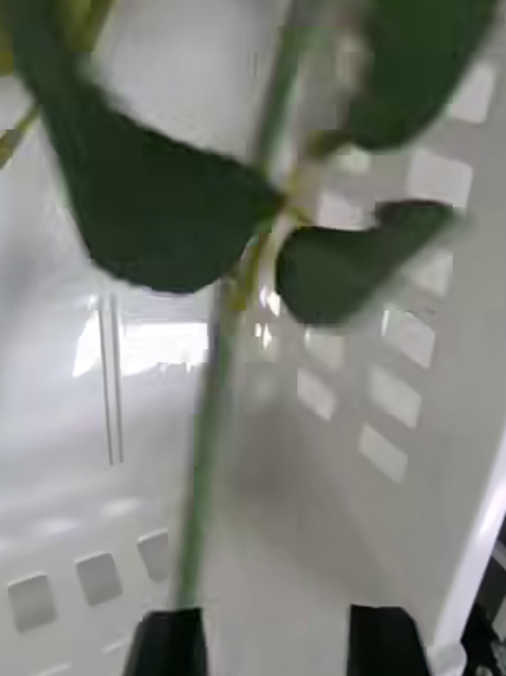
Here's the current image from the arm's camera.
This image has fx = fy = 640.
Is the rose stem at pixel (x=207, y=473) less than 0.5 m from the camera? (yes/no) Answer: Yes.
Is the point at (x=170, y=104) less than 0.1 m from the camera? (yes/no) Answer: No.
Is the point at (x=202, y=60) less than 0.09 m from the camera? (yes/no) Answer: No.
